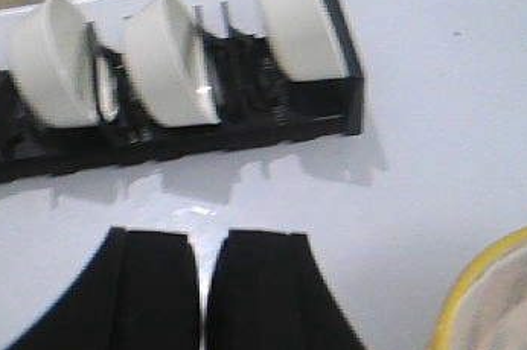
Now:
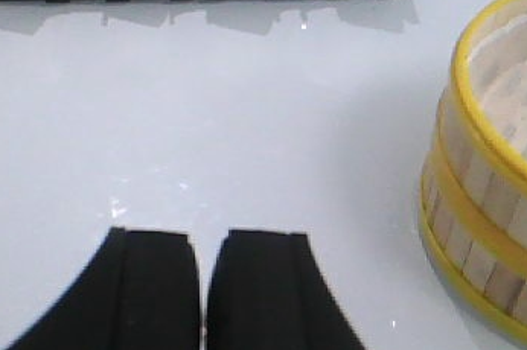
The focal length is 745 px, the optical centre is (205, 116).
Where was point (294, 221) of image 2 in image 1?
out of view
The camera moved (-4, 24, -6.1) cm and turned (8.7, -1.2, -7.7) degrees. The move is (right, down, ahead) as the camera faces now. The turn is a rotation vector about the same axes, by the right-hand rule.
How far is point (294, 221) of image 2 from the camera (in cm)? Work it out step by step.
In image 1: out of view, so can't triangulate
Depth ≈ 51.1 cm
